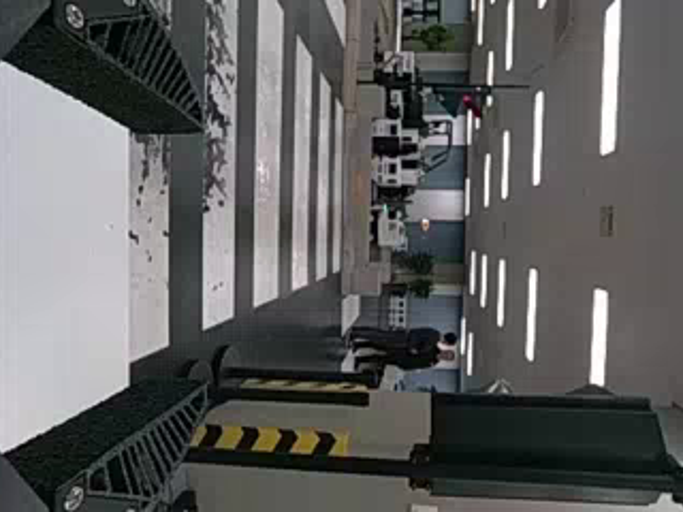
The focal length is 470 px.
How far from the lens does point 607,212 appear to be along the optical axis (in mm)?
3689

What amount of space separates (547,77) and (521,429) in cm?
550.4

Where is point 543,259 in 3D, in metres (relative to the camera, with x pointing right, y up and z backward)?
(2.533, -0.040, -5.636)

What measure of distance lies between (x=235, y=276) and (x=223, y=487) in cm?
115.5

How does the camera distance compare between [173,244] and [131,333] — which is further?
[173,244]

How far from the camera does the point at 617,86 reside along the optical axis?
3.603 meters

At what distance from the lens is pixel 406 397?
279.3 centimetres

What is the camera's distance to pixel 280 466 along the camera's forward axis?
145.5cm

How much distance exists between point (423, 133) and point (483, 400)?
30.513ft

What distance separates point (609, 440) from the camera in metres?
1.372

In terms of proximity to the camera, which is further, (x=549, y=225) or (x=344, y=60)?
(x=344, y=60)

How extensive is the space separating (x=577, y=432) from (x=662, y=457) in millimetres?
257

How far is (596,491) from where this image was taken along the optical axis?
135.0 cm

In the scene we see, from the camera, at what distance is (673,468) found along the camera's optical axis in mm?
1325

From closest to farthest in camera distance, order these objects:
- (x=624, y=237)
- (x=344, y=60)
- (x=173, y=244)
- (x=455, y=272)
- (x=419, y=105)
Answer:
(x=173, y=244) < (x=624, y=237) < (x=344, y=60) < (x=419, y=105) < (x=455, y=272)

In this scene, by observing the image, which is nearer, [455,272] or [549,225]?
[549,225]

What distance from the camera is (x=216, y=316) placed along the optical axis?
2.611 m

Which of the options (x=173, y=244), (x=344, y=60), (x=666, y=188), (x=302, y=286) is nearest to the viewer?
(x=173, y=244)

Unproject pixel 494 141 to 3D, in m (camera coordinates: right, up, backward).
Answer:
(3.184, 2.382, -9.424)

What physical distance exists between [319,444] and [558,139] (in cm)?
455.8

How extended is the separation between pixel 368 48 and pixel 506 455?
22.681 feet

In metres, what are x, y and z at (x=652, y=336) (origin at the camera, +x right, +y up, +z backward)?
(2.081, -0.538, -2.942)

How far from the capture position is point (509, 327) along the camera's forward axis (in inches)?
294.40
